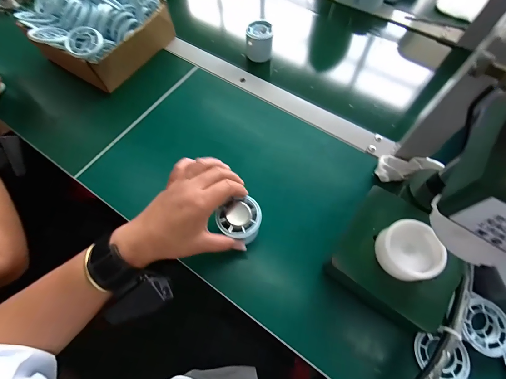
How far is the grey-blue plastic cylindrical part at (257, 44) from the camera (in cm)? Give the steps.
Edge pixels: (259, 20), (259, 63)
Real span ~ 8.3 cm
Span in the image = 63 - 20 = 43 px
Focal length ~ 260 px
Depth = focal length * real span / span in the image = 260 * 8.3 / 43 = 50.2 cm
